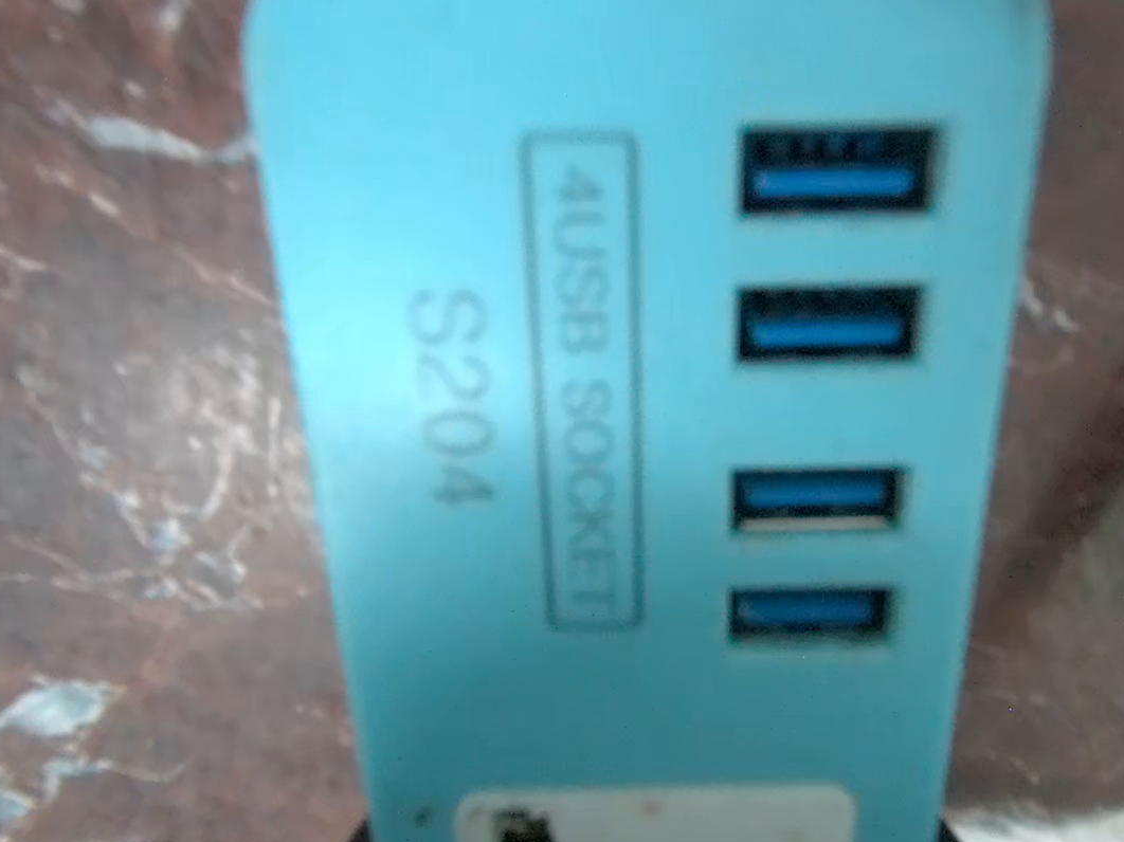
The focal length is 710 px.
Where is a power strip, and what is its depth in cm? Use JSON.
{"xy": [721, 493], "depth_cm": 5.2}
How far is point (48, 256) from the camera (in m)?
0.077
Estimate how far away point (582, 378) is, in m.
0.049
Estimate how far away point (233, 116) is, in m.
0.073
